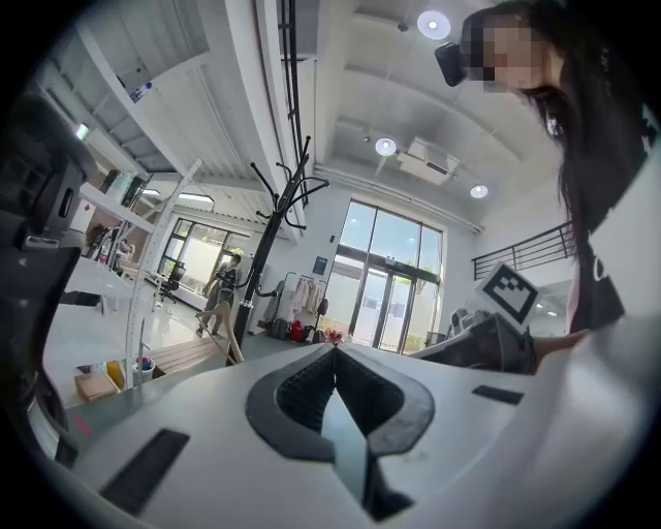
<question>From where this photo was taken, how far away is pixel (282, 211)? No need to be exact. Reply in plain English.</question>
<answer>Roughly 0.6 m.</answer>
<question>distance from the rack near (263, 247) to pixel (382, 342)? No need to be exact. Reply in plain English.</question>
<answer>Best guess: 4.5 m.</answer>
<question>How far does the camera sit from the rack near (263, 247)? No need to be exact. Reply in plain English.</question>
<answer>0.6 m.</answer>
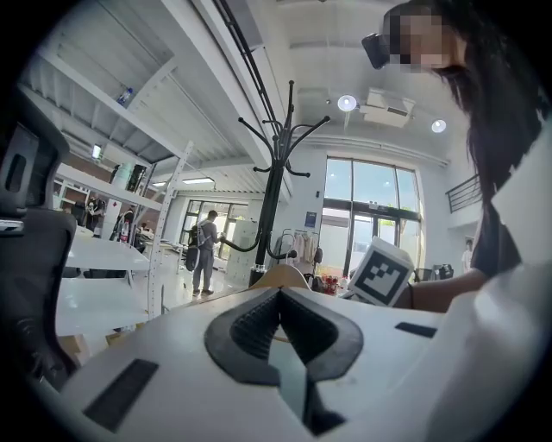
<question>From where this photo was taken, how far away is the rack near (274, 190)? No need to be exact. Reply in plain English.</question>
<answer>Roughly 0.5 m.</answer>
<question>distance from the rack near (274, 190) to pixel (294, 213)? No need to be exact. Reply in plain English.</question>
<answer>Best guess: 3.4 m.</answer>
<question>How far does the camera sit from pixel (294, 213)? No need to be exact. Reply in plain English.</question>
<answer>3.8 m.</answer>
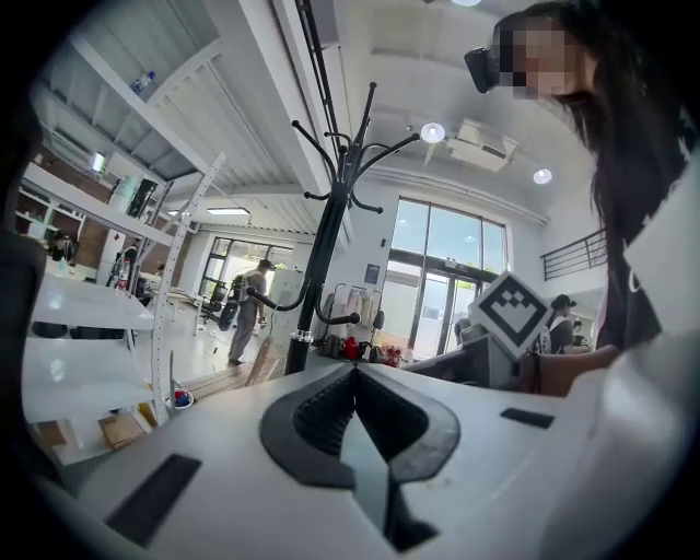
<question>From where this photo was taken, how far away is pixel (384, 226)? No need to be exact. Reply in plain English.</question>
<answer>Roughly 4.0 m.</answer>
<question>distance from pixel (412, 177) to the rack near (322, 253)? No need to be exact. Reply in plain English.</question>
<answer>Best guess: 4.7 m.</answer>
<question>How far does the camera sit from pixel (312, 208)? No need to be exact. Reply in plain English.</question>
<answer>2.8 m.</answer>
